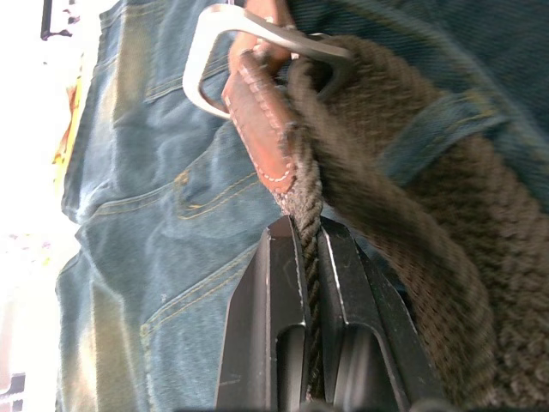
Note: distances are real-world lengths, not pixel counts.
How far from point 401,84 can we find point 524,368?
0.254 ft

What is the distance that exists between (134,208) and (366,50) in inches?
8.79

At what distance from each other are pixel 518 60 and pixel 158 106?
0.25 metres

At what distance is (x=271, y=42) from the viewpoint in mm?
92

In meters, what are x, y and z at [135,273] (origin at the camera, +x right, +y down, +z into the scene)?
(-0.106, 0.051, 0.258)

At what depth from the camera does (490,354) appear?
7.4 cm

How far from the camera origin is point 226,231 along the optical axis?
0.19m

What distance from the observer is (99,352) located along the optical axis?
0.27 meters

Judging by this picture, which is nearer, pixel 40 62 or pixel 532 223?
pixel 532 223

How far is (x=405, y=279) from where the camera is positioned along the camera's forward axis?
0.09m

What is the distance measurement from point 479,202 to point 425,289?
25 millimetres

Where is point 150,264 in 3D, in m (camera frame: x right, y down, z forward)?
(-0.091, 0.043, 0.247)

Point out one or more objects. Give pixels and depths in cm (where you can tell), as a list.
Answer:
- buckle (258, 51): 10.2 cm
- braided belt (412, 215)

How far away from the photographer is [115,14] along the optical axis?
413 millimetres

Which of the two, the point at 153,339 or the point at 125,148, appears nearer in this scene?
the point at 153,339

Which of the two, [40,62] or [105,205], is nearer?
[105,205]

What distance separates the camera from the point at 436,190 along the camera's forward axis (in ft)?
0.29

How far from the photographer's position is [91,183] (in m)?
0.38
